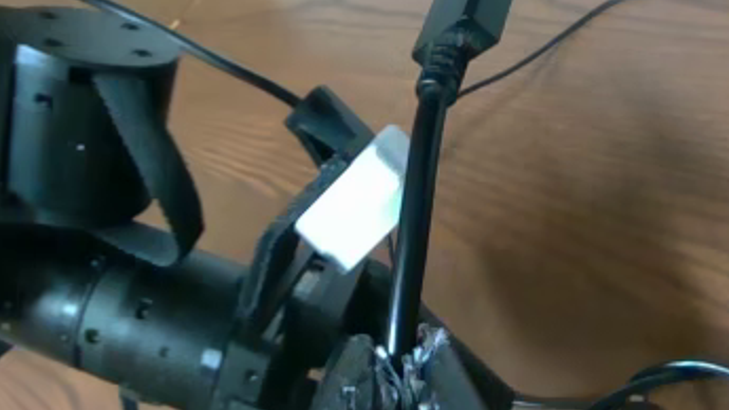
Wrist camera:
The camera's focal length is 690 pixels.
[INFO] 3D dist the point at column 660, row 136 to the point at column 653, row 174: 2.8 centimetres
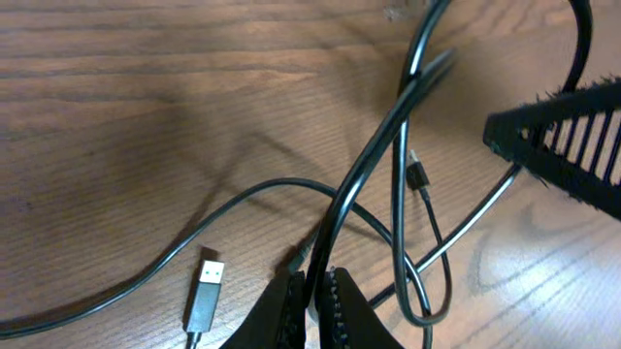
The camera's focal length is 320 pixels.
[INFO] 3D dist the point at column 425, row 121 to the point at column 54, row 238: 28.1 centimetres
